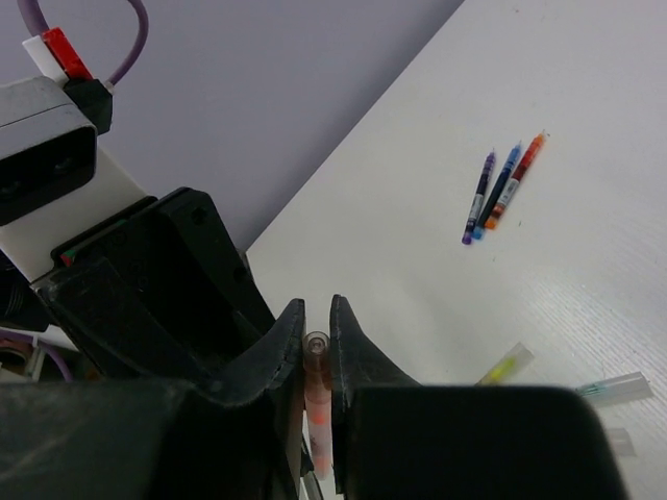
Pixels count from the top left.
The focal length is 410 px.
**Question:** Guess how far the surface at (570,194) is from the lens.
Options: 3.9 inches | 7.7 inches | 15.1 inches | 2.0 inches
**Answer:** 15.1 inches

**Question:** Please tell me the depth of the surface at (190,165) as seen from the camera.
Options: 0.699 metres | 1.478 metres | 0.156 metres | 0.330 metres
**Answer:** 0.699 metres

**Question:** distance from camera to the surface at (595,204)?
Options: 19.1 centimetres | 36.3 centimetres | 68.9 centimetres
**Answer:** 36.3 centimetres

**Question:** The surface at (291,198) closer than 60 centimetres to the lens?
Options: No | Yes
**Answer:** No

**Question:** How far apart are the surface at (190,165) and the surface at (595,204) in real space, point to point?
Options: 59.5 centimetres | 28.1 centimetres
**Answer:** 59.5 centimetres

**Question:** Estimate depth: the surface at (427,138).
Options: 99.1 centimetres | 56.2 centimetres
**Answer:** 56.2 centimetres

